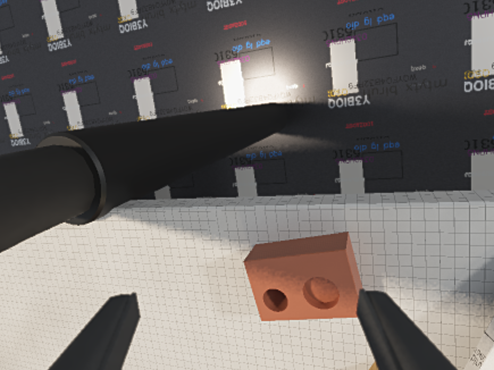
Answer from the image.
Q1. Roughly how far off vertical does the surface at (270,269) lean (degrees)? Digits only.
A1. 90

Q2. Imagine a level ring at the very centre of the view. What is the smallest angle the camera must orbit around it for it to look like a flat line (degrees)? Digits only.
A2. 65

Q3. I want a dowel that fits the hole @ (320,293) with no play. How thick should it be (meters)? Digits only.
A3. 0.025

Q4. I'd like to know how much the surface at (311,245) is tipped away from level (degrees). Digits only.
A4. 90

